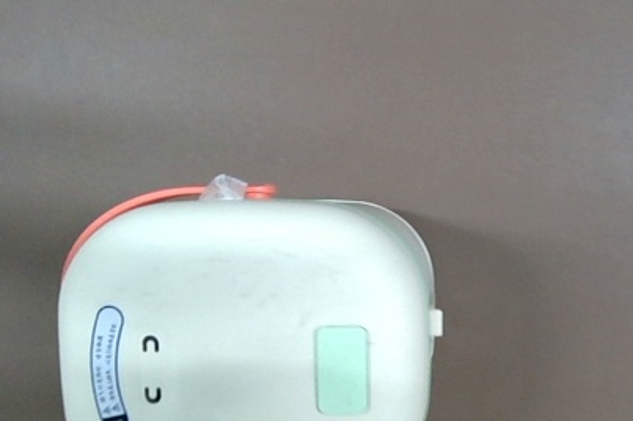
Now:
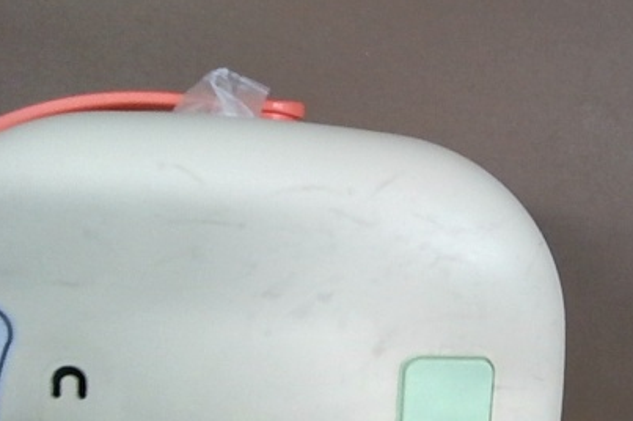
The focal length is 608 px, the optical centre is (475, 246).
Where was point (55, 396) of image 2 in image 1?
[144, 351]
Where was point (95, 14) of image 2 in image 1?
[171, 120]
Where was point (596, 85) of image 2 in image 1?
[517, 134]
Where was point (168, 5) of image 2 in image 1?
[216, 108]
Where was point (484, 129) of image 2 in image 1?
[435, 174]
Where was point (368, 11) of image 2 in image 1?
[347, 99]
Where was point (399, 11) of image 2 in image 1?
[369, 96]
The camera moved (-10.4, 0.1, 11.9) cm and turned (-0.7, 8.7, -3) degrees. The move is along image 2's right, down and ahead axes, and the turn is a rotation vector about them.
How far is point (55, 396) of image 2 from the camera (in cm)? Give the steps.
Match in image 1: (144, 351)
Lens distortion: small
Corrected for the turn = (144, 351) rotated by (0.7, -8.7, 3) degrees = (8, 332)
Disparity in y = 332 - 396 = -64 px
Pixels from centre = 332 - 246 = 86 px
Depth = (focal length * move down - pixels from centre * move ahead) / disparity = (608 * 0.1 - 86 * 11.9) / (-64) = (60.8 - 1023.4) / (-64) = -962.6 / (-64) = 15.0 cm
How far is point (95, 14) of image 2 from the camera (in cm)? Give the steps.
Match in image 1: (171, 120)
Lens distortion: small
Corrected for the turn = (171, 120) rotated by (0.7, -8.7, 3) degrees = (52, 80)
Disparity in y = 80 - 14 = 66 px
Pixels from centre = 80 - 246 = -166 px
Depth = (focal length * move down - pixels from centre * move ahead) / disparity = (608 * 0.1 - (-166) * 11.9) / 66 = (60.8 - (-1975.4)) / 66 = 2036.2 / 66 = 30.9 cm
